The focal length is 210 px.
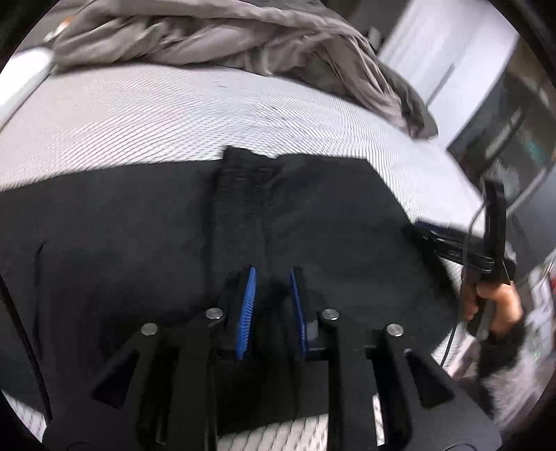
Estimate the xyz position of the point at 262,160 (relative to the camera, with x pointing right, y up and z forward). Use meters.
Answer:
(-0.011, 0.071, 0.235)

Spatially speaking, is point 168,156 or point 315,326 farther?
point 168,156

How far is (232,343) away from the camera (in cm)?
6.6

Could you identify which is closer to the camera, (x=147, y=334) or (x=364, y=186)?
(x=147, y=334)

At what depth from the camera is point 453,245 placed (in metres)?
0.211

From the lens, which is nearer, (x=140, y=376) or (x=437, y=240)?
(x=140, y=376)

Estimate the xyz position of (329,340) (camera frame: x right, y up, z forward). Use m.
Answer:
(0.022, -0.044, 0.070)

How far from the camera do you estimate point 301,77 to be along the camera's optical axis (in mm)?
548

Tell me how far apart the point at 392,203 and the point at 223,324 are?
0.294m

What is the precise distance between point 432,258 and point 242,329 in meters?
0.294

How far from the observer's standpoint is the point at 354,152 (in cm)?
39.1

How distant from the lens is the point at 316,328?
74mm

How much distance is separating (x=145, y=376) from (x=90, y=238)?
135 millimetres

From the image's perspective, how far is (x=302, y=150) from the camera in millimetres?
315

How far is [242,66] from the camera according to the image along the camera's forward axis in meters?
0.445

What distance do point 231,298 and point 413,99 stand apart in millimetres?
1055

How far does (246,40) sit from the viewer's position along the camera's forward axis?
0.362 metres

